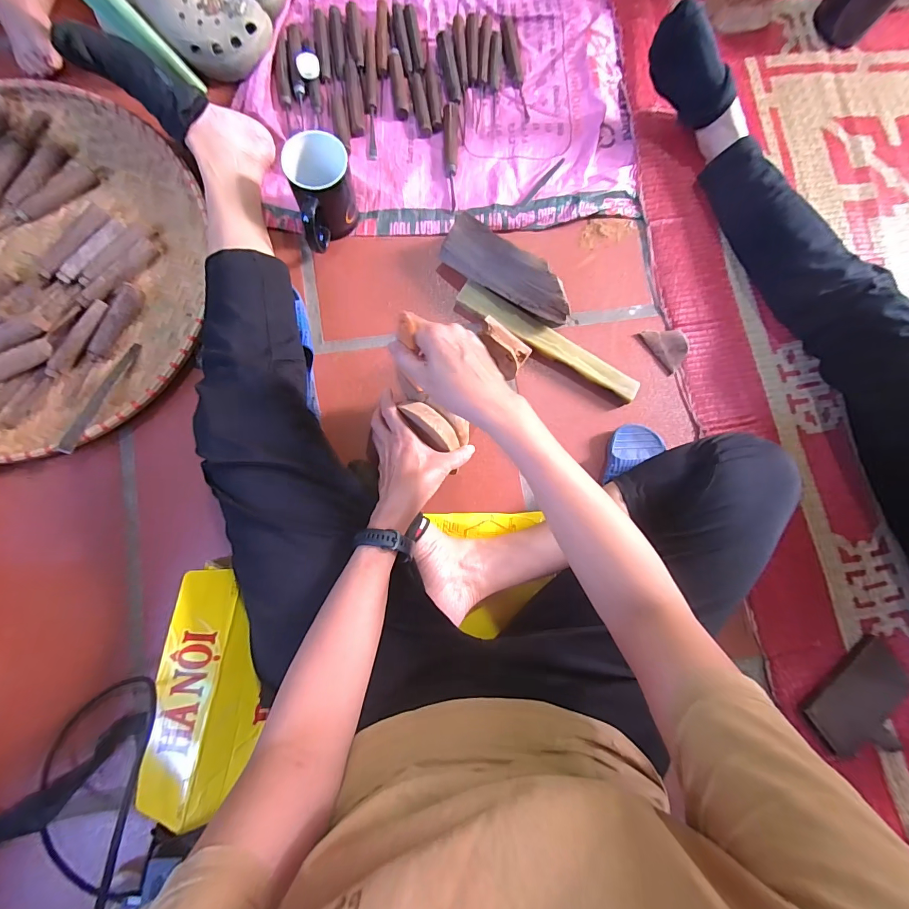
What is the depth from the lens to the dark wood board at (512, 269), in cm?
55.6
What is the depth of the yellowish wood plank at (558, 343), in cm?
58.2
